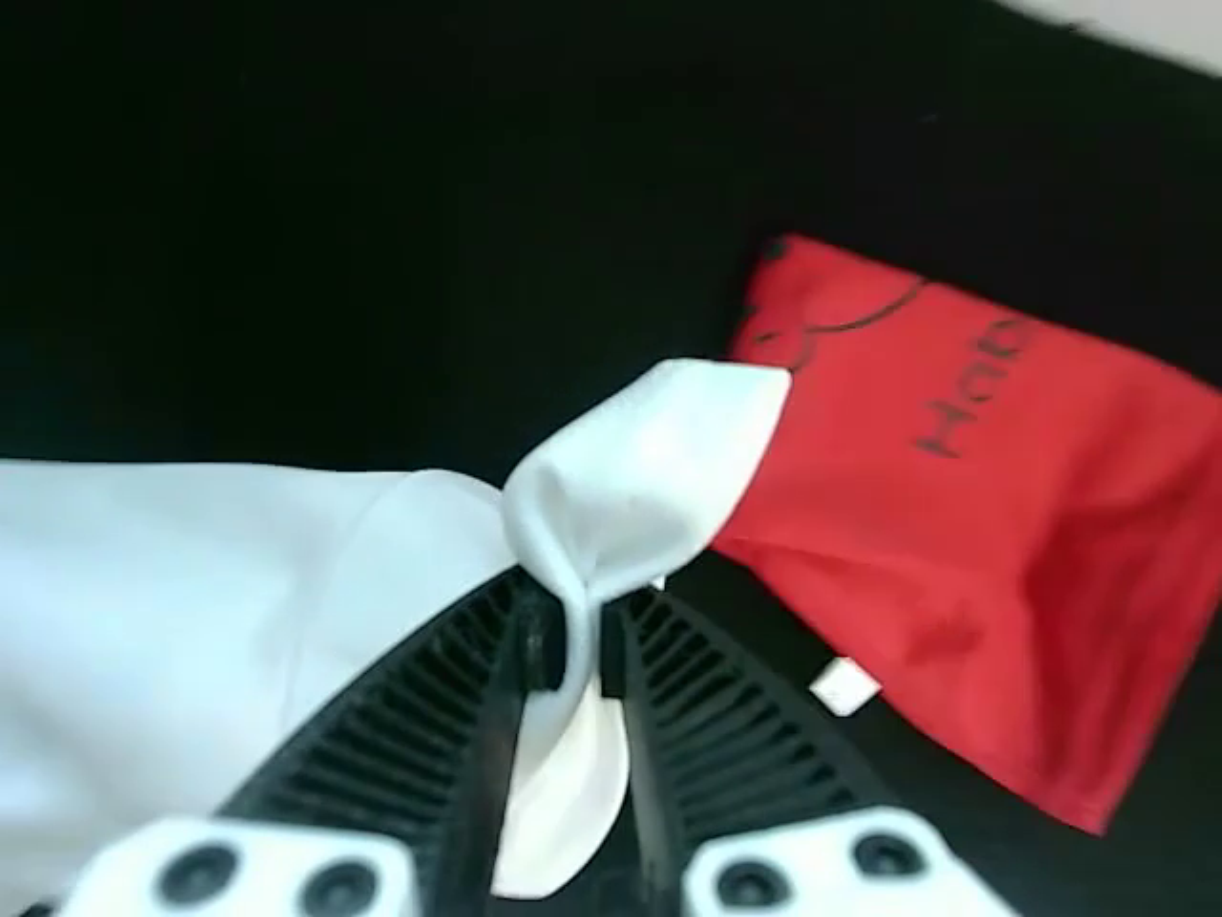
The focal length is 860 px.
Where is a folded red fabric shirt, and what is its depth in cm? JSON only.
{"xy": [995, 553], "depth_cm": 29.0}
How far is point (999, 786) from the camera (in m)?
0.291
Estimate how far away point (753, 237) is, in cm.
31.1
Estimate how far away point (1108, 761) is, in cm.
27.7
